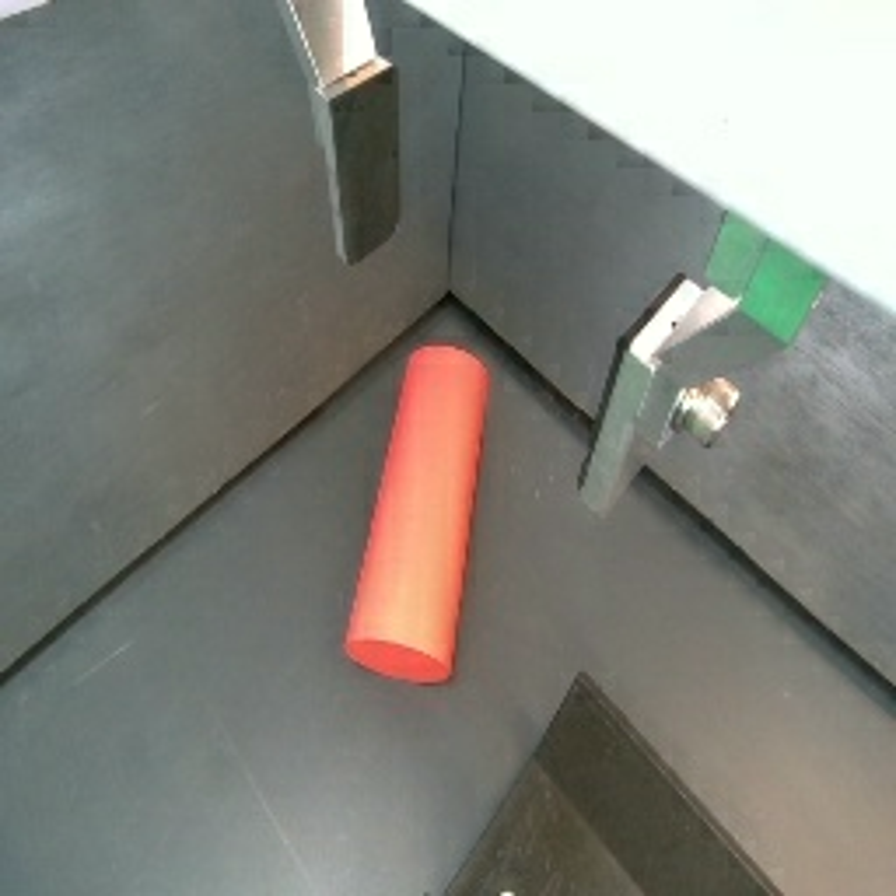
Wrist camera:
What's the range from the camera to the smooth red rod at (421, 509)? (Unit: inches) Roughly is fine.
11 inches
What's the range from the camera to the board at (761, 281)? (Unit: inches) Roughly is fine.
4 inches
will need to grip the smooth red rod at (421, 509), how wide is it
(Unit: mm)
53 millimetres
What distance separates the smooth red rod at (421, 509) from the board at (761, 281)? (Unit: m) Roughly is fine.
0.21 metres
